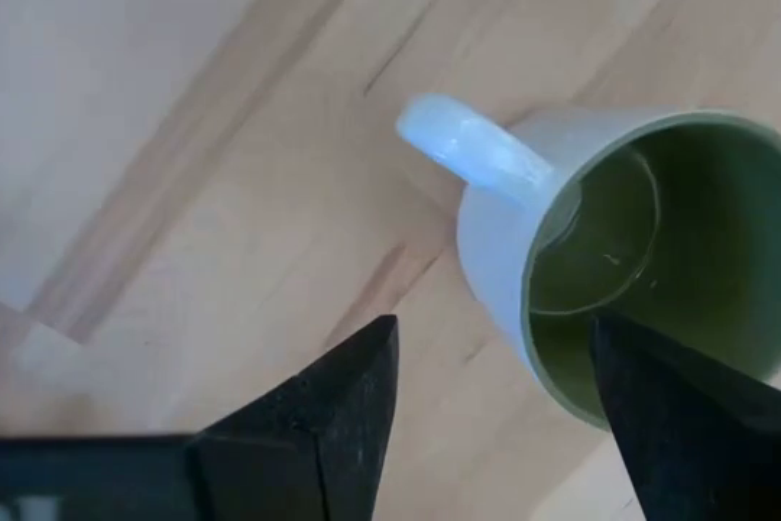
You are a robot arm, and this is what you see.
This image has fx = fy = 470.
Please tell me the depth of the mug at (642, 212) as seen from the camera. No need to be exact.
0.21 metres or so.
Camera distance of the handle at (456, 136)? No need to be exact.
I'd say 0.12 metres.
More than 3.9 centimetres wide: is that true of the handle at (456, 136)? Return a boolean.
False
